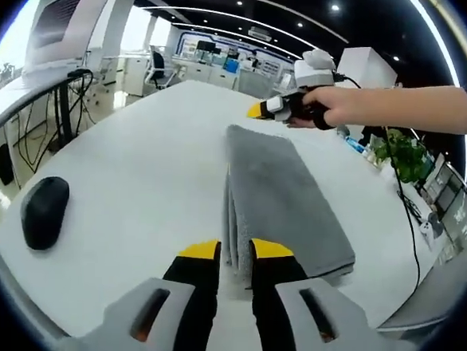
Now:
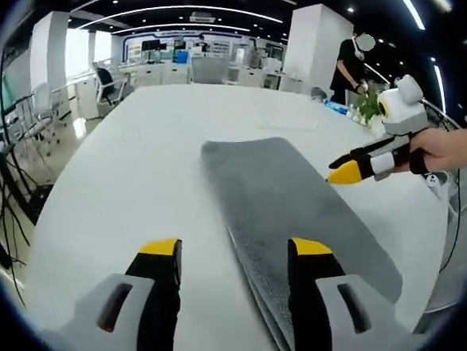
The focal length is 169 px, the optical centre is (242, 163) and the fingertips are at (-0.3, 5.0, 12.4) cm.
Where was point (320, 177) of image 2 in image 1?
[312, 179]
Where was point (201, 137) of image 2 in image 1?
[229, 123]
